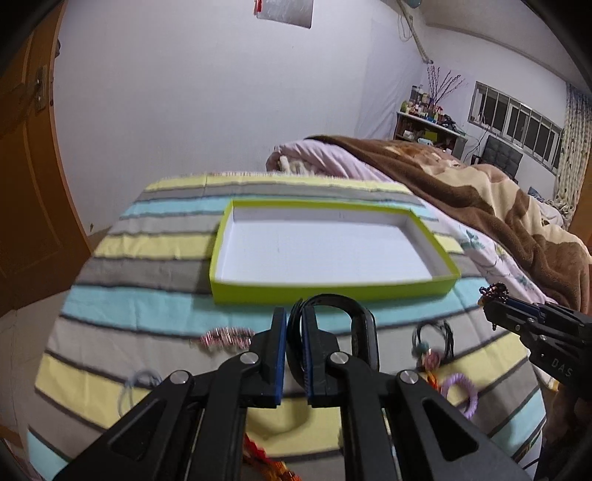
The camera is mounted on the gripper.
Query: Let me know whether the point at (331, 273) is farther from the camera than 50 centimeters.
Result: no
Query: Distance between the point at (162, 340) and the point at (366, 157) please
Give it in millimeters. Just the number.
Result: 704
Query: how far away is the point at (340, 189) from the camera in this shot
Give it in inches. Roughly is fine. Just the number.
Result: 17
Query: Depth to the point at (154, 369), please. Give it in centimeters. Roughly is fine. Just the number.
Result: 15
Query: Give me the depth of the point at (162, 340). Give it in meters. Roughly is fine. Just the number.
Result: 0.17
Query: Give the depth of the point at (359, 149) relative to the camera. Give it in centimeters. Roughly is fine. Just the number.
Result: 67
